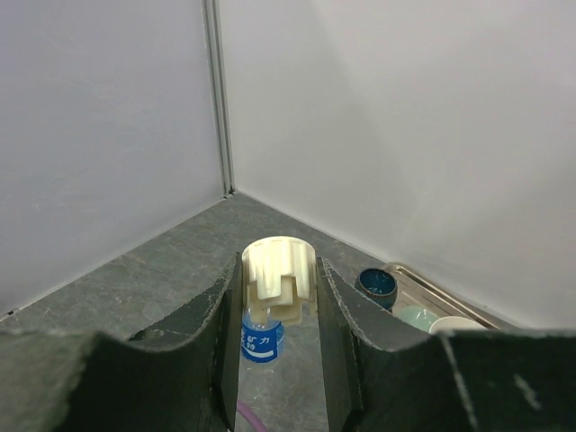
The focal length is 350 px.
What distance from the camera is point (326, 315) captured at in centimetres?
8.6

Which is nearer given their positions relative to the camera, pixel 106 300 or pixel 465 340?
pixel 465 340

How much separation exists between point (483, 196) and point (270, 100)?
543 millimetres

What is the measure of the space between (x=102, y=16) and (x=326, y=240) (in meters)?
0.700

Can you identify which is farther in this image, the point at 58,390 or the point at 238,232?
the point at 238,232

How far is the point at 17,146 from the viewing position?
2.224 ft

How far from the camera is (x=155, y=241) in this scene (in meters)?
0.912

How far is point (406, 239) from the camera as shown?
81.3 cm

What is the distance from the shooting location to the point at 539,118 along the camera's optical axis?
0.551 m

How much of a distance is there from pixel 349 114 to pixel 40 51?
0.616 metres

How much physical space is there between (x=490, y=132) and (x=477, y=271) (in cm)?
29.4

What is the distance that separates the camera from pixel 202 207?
42.58 inches

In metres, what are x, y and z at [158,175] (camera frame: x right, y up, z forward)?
(-0.345, 0.113, 0.950)

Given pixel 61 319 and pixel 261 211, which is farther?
pixel 261 211

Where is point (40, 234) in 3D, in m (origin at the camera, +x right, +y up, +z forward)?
(-0.545, -0.039, 0.770)

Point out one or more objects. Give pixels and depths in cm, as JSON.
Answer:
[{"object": "cream ribbed bottle cap", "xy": [279, 261], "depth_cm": 13.5}]

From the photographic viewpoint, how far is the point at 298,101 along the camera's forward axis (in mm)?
841

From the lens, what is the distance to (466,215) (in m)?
0.696
